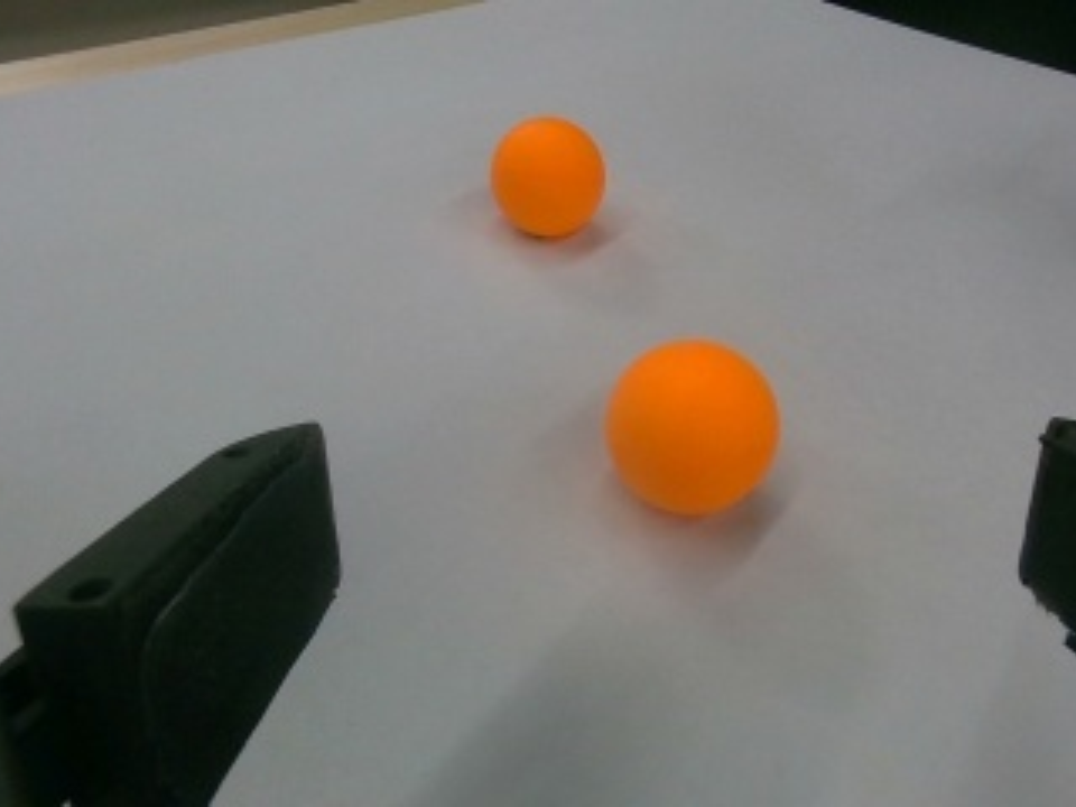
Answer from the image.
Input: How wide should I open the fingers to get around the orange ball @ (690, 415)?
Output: About 0.038 m, judging by the image.
